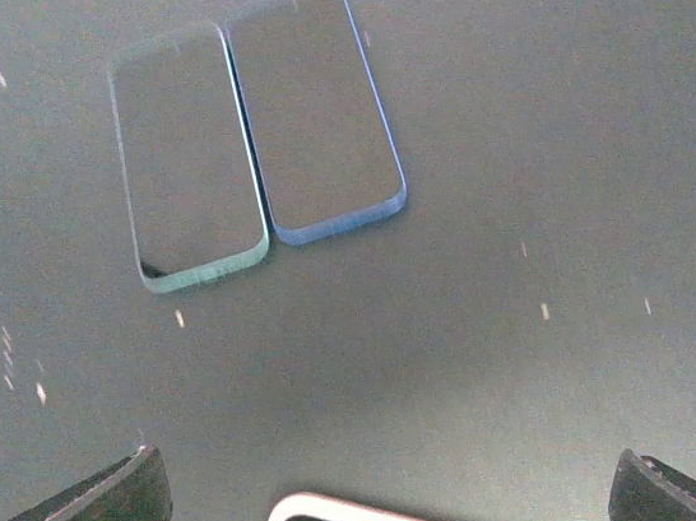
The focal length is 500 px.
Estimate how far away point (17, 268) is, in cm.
27.4
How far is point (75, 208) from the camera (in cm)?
27.9
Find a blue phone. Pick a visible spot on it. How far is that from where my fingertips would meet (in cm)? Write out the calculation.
Where the fingertips would meet: pixel (389, 482), depth ≈ 9.6 cm
Blue phone: pixel (332, 178), depth ≈ 26.2 cm
Forward = object depth − fingertip depth = 26.2 − 9.6 = 16.6 cm
Right of the fingertips ≈ -2.9 cm
Down from the fingertips ≈ -10.1 cm
Distance = √(forward² + right² + down²) = √(16.6² + (-2.9)² + (-10.1)²) = 19.6 cm
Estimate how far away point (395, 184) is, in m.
0.254
